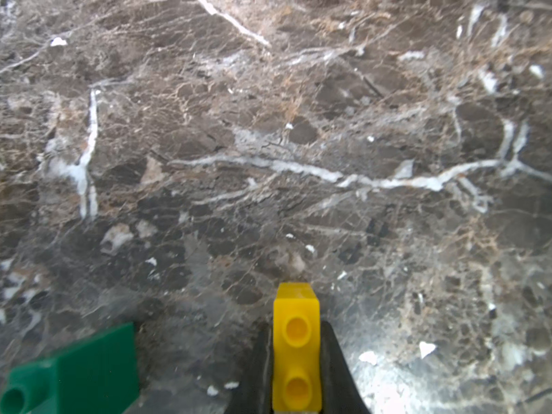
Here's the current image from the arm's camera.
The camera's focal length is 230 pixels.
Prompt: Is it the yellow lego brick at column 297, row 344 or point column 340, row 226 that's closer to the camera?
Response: The yellow lego brick at column 297, row 344, I think.

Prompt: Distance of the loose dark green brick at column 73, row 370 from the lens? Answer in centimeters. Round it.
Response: Approximately 9 cm.

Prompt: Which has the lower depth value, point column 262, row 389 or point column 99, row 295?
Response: Pretty sure it's point column 262, row 389.

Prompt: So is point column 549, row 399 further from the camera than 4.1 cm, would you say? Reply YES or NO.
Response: YES

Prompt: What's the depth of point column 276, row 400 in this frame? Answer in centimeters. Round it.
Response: About 6 cm.

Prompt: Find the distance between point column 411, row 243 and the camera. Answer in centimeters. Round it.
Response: 12 cm.

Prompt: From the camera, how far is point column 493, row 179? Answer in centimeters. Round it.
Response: Point column 493, row 179 sits about 12 cm away.

